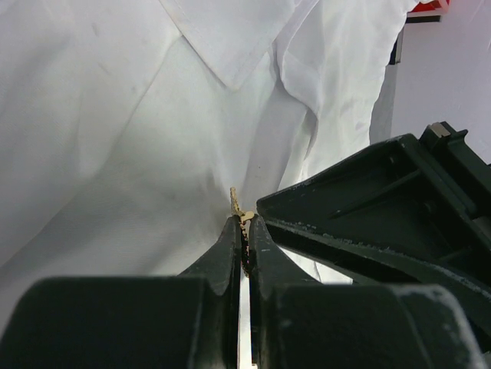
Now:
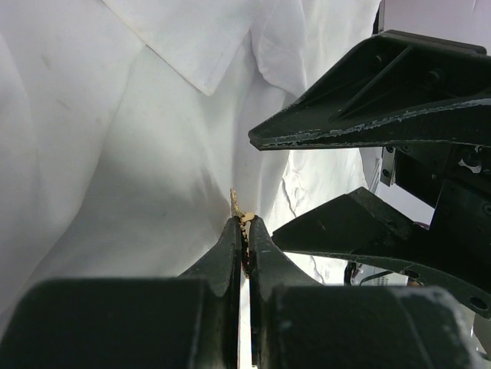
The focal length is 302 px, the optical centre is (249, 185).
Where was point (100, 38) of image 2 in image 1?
[144, 19]
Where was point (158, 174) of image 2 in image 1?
[175, 157]
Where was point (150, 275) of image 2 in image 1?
[153, 253]
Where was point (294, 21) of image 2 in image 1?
[318, 40]
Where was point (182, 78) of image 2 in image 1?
[210, 71]
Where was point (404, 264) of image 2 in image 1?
moved
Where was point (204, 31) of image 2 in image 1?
[236, 32]
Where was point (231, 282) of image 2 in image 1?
on the gripper
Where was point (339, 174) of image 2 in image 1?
hidden
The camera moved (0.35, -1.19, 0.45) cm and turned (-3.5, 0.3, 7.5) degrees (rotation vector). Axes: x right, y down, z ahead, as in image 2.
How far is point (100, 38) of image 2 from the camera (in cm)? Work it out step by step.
Same point in image 1: (144, 19)
Lens distortion: small
With the camera's turn undone = (144, 19) rotated by (3.5, -0.3, -7.5) degrees = (116, 10)
Disparity in y = 10 - 38 = -28 px
Pixels from centre = 10 - 185 = -175 px
Depth = (focal length * move down - pixels from centre * move ahead) / disparity = (302 * (-1.19) - (-175) * 0.45) / (-28) = (-359.38 - (-78.75)) / (-28) = -280.63 / (-28) = 10.0 cm
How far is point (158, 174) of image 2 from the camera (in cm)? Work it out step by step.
Same point in image 1: (175, 157)
Lens distortion: small
With the camera's turn undone = (175, 157) rotated by (3.5, -0.3, -7.5) degrees = (169, 148)
Disparity in y = 148 - 174 = -26 px
Pixels from centre = 148 - 185 = -37 px
Depth = (focal length * move down - pixels from centre * move ahead) / disparity = (302 * (-1.19) - (-37) * 0.45) / (-26) = (-359.38 - (-16.65)) / (-26) = -342.73 / (-26) = 13.2 cm
